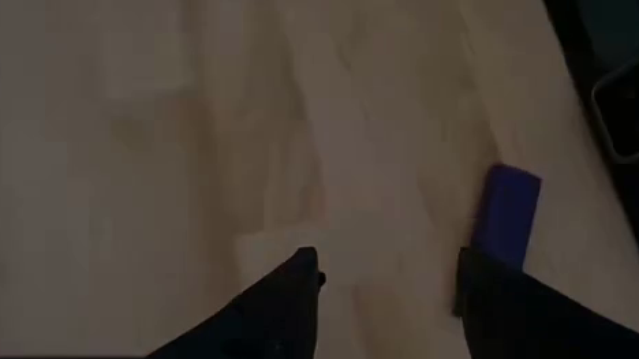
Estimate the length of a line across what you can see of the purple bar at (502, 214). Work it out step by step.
Real size: about 2.7 cm
Edge pixels: (478, 208), (533, 222)
Apparent size = sqrt((533 - 478)^2 + (222 - 208)^2) = 57 px
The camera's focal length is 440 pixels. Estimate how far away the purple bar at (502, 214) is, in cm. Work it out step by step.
Distance = focal length * real size / apparent size = 440 * 2.7 / 57 = 20.8 cm
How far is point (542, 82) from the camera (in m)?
0.246
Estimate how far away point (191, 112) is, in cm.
21.9
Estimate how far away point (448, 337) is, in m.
0.208
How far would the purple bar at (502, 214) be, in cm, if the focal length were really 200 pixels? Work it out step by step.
Distance = focal length * real size / apparent size = 200 * 2.7 / 57 = 9.5 cm
